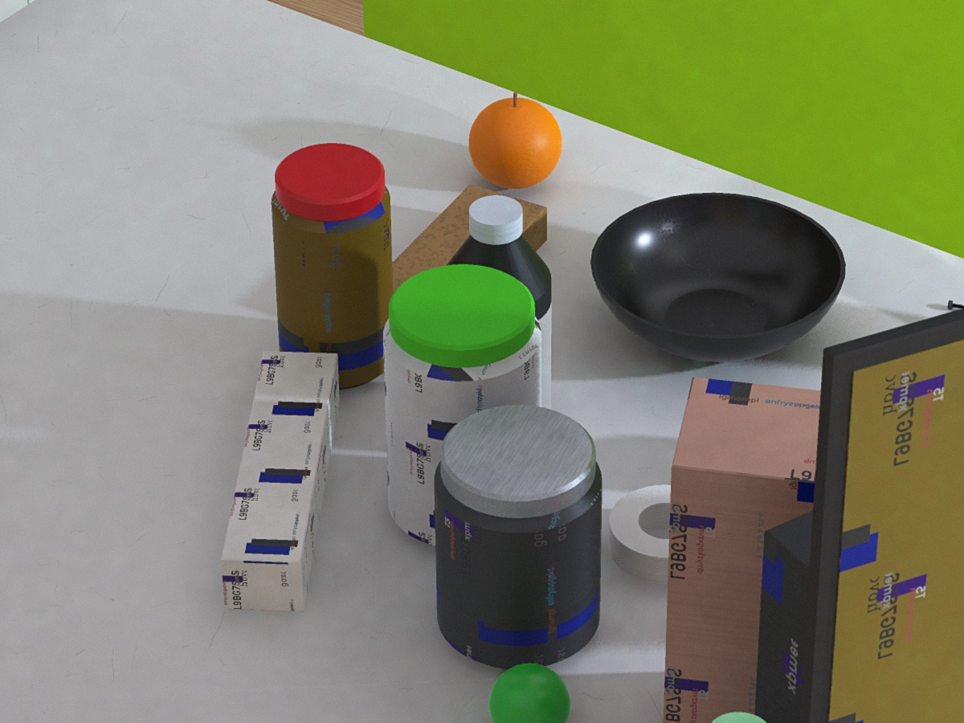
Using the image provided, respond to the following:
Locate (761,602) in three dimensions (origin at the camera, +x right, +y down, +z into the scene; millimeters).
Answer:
(134, 115, 1625)

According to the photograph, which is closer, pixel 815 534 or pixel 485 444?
pixel 815 534

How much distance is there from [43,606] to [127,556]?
0.06m

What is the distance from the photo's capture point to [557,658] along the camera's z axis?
1.81 meters

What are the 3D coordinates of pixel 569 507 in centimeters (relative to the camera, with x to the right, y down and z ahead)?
(4.6, 7.6, 176.4)

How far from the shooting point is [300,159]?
1.97 metres

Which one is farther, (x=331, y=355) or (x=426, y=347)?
(x=331, y=355)

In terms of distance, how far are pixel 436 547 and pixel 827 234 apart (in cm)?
39.2

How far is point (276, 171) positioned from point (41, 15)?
1.535 feet

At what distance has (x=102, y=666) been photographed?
5.984ft

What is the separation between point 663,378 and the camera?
2.03 m

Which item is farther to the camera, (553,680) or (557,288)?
(557,288)

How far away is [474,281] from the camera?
1861 mm

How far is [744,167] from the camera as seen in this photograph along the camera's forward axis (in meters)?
2.62

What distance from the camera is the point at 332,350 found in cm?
199.5

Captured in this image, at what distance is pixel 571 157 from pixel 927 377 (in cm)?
92.9

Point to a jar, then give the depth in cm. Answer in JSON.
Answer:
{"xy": [518, 537], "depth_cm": 175.6}

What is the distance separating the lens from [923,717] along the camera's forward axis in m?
1.42
